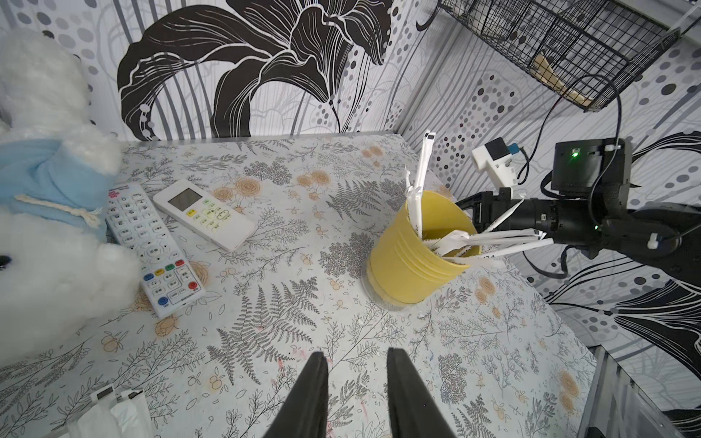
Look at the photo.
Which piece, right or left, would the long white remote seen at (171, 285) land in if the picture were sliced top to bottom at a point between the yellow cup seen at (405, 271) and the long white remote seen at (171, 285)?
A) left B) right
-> A
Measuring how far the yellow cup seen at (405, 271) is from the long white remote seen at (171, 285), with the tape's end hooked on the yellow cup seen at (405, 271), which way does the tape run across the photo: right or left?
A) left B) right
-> A
